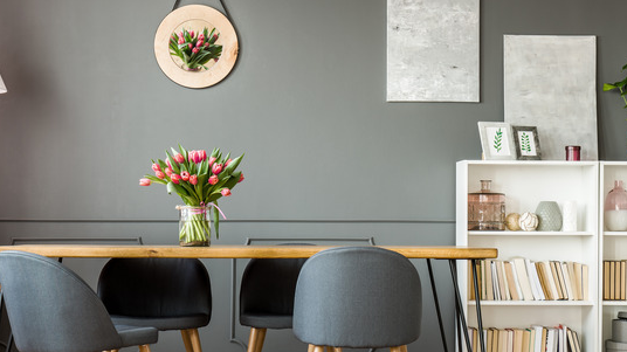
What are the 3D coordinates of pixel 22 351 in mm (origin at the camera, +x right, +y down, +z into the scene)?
(-1050, 635, 2856)

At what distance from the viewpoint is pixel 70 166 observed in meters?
4.46

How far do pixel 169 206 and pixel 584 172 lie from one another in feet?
7.83

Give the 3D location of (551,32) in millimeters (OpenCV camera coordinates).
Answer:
(1392, -841, 4537)

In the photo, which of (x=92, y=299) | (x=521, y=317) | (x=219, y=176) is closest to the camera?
(x=92, y=299)

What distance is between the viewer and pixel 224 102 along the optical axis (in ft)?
14.7

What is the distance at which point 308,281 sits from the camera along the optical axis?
9.67ft

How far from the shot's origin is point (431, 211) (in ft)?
14.7

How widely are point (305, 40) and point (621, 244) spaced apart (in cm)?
219

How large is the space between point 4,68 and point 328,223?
6.65ft

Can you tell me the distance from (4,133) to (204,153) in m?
1.71

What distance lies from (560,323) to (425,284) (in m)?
0.82

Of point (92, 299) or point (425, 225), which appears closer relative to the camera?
point (92, 299)

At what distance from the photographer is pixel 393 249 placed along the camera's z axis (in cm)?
306

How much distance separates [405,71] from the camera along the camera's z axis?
4494mm

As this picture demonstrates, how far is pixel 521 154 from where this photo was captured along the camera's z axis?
4.35m

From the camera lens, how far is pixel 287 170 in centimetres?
448

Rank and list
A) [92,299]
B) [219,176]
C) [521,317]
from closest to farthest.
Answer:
[92,299] < [219,176] < [521,317]

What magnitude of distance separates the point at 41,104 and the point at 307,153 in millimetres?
1526

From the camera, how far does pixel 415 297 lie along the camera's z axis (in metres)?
2.94

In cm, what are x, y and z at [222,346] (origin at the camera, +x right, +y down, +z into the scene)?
(-51, 96, 441)

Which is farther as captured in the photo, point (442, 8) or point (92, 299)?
point (442, 8)
